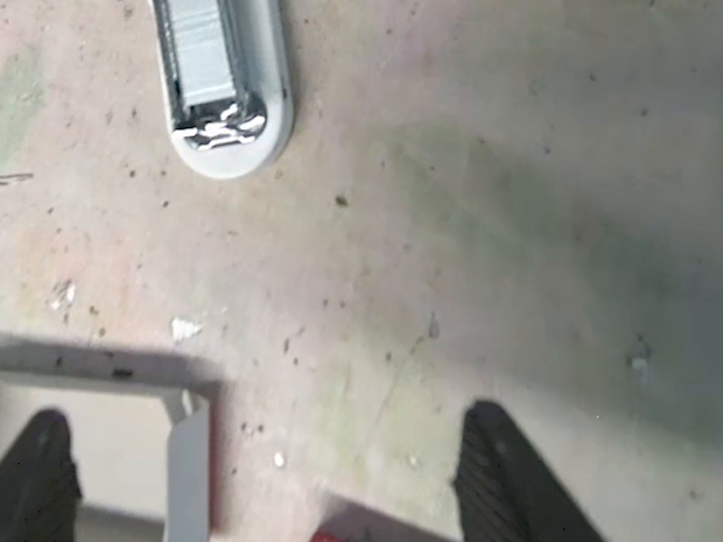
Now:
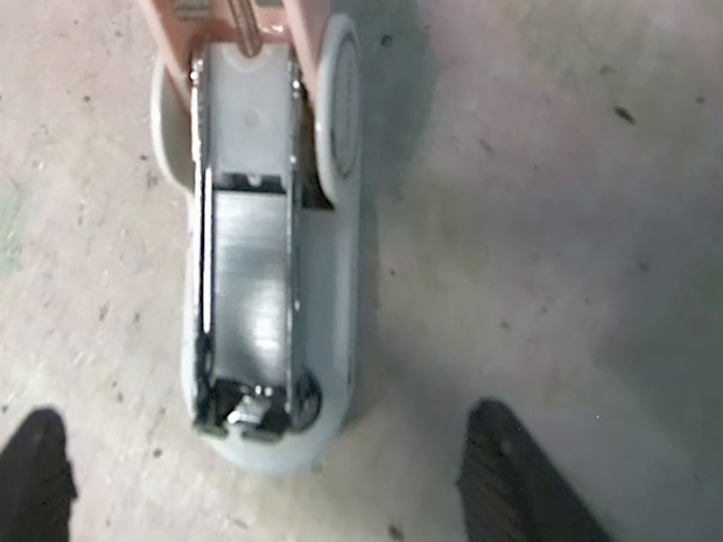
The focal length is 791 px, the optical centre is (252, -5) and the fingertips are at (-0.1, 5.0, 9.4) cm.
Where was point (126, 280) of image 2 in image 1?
[122, 89]
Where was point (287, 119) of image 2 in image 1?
out of view
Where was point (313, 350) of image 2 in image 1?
[254, 77]
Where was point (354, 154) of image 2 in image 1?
out of view
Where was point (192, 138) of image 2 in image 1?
out of view
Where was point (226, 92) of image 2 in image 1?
out of view
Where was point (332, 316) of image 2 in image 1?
[264, 50]
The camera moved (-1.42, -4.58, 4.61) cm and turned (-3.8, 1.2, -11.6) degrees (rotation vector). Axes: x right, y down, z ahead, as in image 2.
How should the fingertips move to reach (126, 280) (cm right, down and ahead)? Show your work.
Same point in image 1: (122, 89)
Lens distortion: small
Without the rotation = (122, 89) rotated by (3.8, -1.2, 11.6) degrees = (95, 7)
Parallax in y = 7 - 280 = -273 px
Pixels from centre = 7 - (-5) = 12 px
Depth = (focal length * move down - pixels from centre * move ahead) / parallax = (791 * (-4.58) - 12 * 4.61) / (-273) = (-3622.78 - 55.32) / (-273) = -3678.1 / (-273) = 13.5 cm
Right of the camera ≈ -2.2 cm
Down from the camera ≈ 4.5 cm
Offset = (right, down, depth) - fingertips = (-2.2, 4.5, 13.5) - (-0.1, 5.0, 9.4) = (-2.1, -0.5, 4.1) cm
Between the fingers? no
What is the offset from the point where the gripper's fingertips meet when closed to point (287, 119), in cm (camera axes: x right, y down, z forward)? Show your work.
Same point in image 1: out of view, so can't triangulate
Depth by eye ≈ 11.7 cm
Right of the camera = (x - centre x) * depth / focal length = (287 - 252) * 11.7 / 791 = 0.5 cm
Down from the camera = (y - centre y) * depth / focal length = (119 - (-5)) * 11.7 / 791 = 1.8 cm
Offset = (right, down, depth) - fingertips = (0.5, 1.8, 11.7) - (-0.1, 5.0, 9.4) = (0.6, -3.2, 2.3) cm
Between the fingers? no
